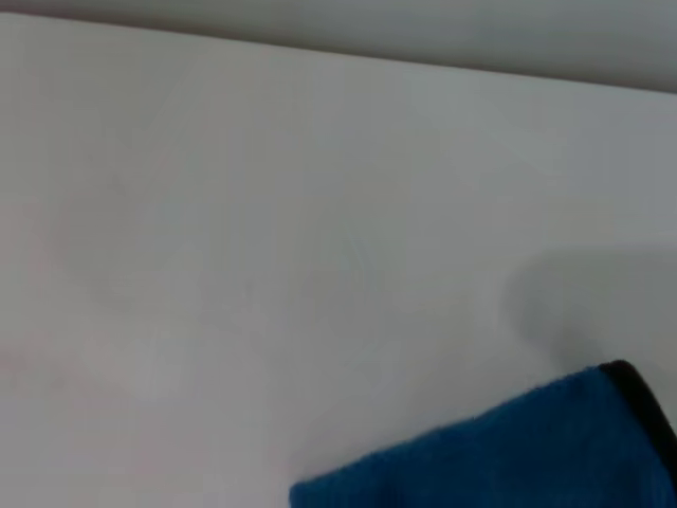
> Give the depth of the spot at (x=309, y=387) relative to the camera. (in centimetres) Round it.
22
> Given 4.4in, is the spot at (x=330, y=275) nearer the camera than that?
nope
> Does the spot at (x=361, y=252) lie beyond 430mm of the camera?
nope
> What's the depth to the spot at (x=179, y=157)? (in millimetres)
267
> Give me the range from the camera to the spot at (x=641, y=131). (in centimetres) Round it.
26
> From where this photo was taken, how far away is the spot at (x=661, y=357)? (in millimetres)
220
